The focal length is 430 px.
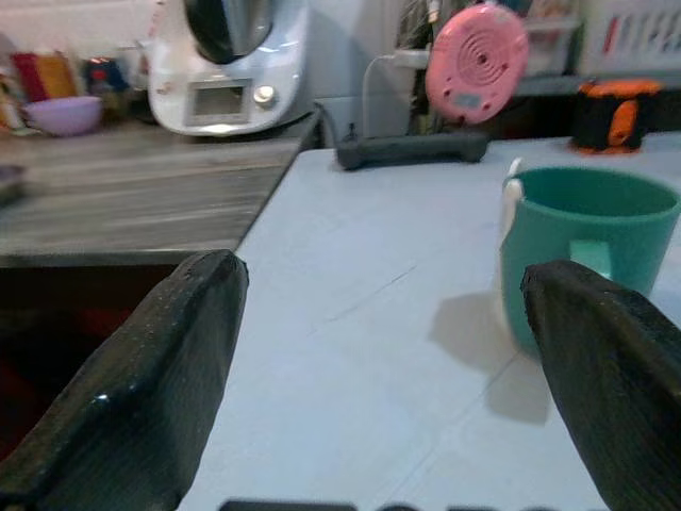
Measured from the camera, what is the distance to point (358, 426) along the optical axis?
0.216m

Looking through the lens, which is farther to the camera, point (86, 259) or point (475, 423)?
point (86, 259)

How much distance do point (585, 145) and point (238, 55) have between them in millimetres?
578

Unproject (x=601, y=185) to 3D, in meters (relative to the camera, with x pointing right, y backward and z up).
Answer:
(0.148, -0.244, 0.037)

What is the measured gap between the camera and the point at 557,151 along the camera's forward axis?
59.1cm

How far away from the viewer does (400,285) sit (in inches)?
12.82

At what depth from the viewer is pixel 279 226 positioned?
0.441m

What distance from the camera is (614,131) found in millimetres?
542

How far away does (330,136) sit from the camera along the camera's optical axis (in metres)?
1.049

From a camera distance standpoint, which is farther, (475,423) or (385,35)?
(385,35)

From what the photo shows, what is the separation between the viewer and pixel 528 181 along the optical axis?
24.5 centimetres

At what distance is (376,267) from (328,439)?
16.5 cm

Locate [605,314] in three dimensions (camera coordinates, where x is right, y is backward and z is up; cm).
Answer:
(4.5, -7.3, -1.1)

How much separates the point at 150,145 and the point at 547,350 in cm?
82.4

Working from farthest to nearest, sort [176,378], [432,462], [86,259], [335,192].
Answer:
[335,192] > [86,259] > [432,462] > [176,378]

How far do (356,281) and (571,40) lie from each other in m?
0.535

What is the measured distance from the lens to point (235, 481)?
0.194m

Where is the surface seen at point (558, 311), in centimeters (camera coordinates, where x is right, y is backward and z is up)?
(4.4, -8.7, -1.2)

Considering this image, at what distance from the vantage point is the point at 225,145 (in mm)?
743

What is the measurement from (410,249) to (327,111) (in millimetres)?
736

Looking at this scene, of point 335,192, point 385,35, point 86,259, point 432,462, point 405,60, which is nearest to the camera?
point 432,462

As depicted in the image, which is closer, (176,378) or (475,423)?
(176,378)

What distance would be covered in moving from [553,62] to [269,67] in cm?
45.2
